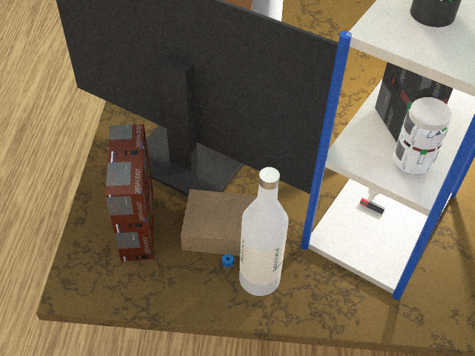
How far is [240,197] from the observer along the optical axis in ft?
3.851

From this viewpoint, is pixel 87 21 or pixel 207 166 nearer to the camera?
pixel 87 21

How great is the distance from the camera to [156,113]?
1244mm

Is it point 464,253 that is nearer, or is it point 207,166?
point 464,253

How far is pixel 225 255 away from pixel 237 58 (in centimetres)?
37.0

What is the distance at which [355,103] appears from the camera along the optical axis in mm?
1429

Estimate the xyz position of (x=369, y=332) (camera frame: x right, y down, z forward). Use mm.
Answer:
(233, 272, 1059)

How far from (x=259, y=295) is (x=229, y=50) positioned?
44.1 centimetres

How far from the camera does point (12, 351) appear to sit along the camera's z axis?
1992 mm

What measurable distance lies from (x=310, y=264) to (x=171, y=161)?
14.61 inches

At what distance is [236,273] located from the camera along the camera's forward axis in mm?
1129

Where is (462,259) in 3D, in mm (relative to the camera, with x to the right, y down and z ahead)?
(433, 158, 1158)

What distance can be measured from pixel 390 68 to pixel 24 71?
2.310m

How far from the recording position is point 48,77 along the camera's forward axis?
2849 mm

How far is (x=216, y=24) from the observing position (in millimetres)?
982

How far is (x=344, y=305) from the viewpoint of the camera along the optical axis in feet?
3.579

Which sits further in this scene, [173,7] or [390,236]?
[390,236]
